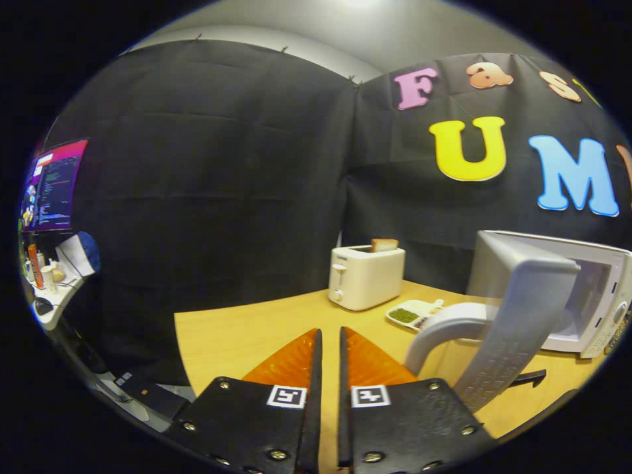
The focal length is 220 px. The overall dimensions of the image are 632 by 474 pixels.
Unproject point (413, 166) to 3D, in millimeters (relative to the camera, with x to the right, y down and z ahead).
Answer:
(364, -311, 719)

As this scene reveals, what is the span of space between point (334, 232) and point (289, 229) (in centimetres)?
22.4

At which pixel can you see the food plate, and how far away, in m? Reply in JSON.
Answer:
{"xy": [414, 313], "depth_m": 0.418}

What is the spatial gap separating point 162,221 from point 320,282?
2.245 ft

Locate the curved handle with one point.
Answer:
[440, 329]

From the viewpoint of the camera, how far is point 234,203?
68.8cm

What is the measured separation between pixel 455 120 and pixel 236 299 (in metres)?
1.121

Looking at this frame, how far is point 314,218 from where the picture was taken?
0.880 metres

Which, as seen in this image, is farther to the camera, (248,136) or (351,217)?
(351,217)

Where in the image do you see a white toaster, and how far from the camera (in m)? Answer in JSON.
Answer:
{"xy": [365, 276], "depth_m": 0.458}

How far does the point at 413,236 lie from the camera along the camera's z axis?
0.731 m

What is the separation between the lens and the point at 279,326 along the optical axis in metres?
0.411

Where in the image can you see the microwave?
[598,289]

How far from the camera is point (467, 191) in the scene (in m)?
0.559

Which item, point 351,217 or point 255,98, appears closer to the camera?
point 255,98

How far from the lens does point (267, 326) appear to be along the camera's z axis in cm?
40.6

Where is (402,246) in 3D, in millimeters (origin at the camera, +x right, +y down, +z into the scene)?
(325, 40, 766)

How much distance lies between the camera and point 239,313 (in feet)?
1.467

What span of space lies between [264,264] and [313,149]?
0.568 meters

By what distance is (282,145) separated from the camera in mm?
760

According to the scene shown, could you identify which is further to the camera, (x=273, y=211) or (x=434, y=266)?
(x=273, y=211)
